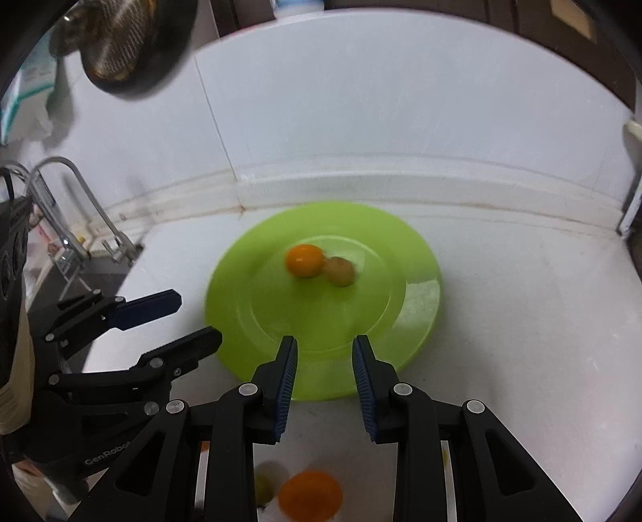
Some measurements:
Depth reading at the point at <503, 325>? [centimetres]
17.9

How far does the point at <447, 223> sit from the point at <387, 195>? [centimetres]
8.5

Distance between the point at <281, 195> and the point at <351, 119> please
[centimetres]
13.9

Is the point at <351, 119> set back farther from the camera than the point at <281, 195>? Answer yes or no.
No.

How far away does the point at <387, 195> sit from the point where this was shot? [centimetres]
29.9

